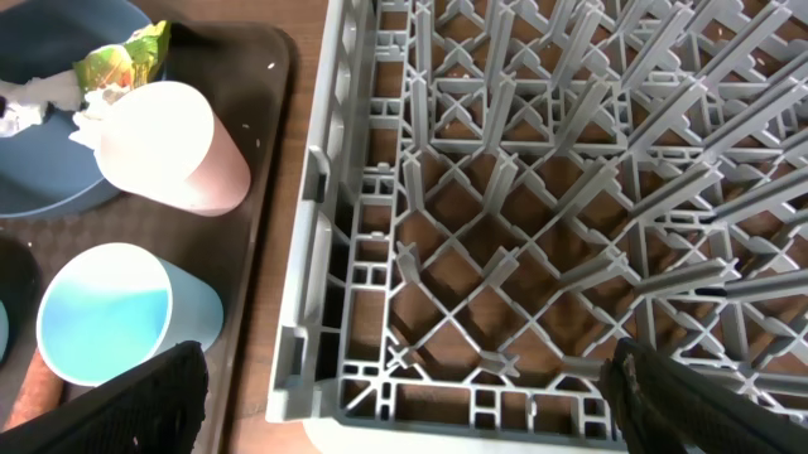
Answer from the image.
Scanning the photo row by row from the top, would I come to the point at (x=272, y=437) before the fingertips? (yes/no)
no
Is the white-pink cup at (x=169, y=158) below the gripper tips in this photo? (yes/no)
no
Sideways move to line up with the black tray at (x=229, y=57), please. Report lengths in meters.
left: 0.157m
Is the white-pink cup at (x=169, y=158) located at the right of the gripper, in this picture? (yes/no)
no
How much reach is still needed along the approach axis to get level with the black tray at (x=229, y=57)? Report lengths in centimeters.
32.6cm
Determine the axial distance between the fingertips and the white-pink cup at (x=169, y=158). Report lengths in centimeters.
19.2cm
